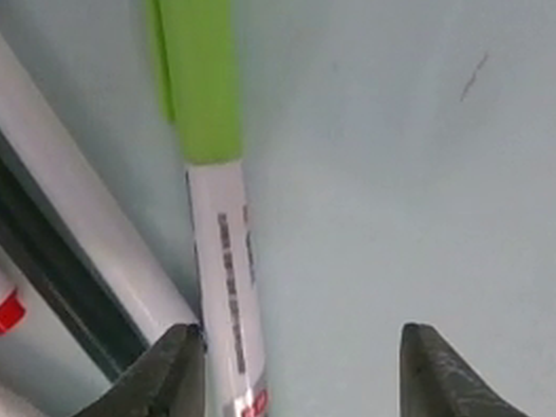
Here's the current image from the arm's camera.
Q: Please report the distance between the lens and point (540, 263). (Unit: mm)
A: 177 millimetres, roughly.
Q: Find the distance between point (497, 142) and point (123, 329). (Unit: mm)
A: Roughly 78 millimetres.
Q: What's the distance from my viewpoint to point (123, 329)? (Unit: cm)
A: Roughly 17.0 centimetres.
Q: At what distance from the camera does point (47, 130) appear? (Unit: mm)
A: The depth is 159 millimetres.
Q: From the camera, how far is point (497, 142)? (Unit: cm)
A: Its depth is about 16.9 centimetres.
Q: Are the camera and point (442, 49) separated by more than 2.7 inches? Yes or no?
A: yes
